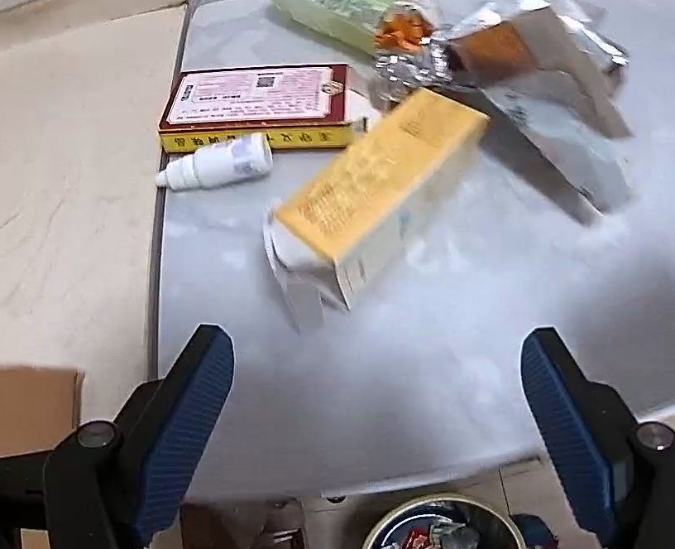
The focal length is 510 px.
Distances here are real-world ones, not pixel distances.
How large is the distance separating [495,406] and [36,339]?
251 mm

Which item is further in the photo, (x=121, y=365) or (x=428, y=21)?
(x=428, y=21)

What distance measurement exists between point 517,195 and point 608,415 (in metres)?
0.23

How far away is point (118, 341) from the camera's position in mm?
256

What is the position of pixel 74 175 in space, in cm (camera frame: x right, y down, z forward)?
(-18.2, -6.2, 31.5)

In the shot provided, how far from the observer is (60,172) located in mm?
317

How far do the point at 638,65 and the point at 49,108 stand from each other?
497 mm

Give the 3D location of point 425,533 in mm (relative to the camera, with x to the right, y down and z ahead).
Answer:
(139, 450, 789)

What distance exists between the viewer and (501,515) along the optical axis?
655 mm

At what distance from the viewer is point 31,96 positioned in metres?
0.36

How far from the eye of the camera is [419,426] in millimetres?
237

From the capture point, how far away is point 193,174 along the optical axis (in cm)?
29.7

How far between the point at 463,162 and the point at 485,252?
0.05m

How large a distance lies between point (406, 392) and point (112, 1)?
0.41m

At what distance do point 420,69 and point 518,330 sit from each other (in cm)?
16.6

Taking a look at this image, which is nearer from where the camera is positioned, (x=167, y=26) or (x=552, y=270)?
(x=552, y=270)

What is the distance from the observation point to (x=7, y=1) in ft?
1.19

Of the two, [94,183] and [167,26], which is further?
[167,26]

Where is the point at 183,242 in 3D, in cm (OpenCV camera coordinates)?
(-9.0, -1.7, 28.9)

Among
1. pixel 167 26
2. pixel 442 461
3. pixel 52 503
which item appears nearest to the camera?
pixel 52 503

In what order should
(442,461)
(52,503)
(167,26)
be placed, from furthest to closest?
(167,26)
(442,461)
(52,503)

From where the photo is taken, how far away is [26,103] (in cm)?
35.8

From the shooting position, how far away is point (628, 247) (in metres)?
0.27
